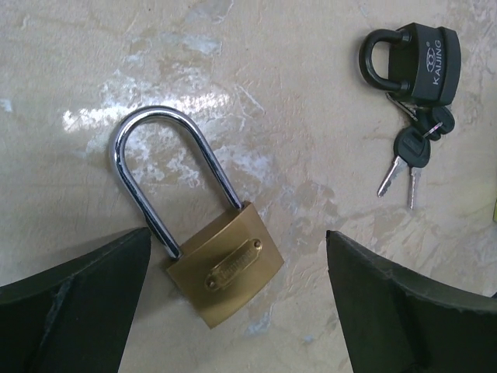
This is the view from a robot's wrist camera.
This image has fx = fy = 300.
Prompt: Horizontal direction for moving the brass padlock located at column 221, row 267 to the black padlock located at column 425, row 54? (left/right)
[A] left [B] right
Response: [B] right

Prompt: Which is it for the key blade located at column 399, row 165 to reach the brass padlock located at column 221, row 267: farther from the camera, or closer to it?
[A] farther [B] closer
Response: [B] closer

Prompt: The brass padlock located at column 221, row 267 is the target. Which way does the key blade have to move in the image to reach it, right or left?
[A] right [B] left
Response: [B] left

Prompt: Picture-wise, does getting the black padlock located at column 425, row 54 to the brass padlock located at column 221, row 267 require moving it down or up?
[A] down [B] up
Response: [A] down

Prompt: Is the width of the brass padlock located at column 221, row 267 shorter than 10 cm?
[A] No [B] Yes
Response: [B] Yes

